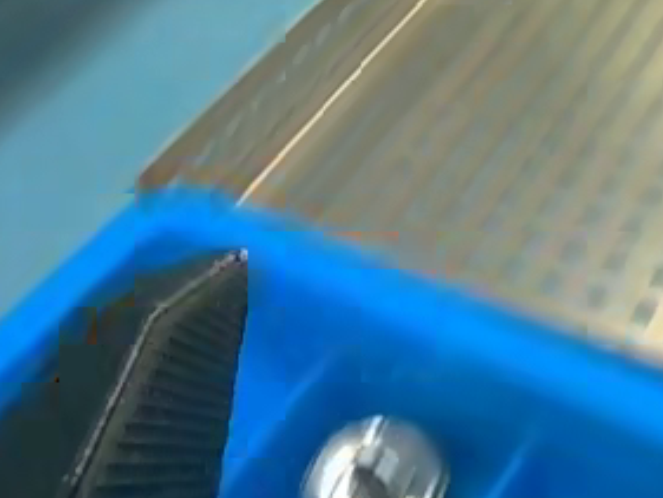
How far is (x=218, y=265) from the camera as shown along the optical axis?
3.86 inches

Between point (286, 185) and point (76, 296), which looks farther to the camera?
point (286, 185)

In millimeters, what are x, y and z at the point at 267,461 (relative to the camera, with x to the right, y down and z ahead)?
(-15, 51, 228)

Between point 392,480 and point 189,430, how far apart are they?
0.140 m

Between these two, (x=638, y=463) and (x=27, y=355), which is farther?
(x=27, y=355)

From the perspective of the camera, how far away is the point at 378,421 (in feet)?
0.753

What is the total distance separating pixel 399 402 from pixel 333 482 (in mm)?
24

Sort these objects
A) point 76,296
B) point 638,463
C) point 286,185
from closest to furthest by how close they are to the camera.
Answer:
point 638,463 → point 76,296 → point 286,185

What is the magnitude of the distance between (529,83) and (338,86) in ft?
0.257

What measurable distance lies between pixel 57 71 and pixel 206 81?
0.267 feet

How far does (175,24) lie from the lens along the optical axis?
1.468ft

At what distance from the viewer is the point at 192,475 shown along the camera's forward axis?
0.089m

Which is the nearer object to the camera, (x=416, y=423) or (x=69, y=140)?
(x=416, y=423)

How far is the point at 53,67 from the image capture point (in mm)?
447

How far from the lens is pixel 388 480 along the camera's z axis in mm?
220

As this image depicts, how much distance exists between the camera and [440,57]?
38.1 cm

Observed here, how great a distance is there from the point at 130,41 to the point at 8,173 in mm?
92

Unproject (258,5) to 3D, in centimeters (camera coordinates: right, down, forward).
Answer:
(-3.4, -11.6, 44.3)

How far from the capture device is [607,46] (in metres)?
0.357

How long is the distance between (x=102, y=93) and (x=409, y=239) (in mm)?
179

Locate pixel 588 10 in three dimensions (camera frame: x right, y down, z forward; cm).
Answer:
(10.8, -10.0, 37.6)

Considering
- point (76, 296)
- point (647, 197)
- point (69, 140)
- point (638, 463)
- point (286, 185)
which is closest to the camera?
point (638, 463)

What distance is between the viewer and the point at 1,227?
14.73 inches
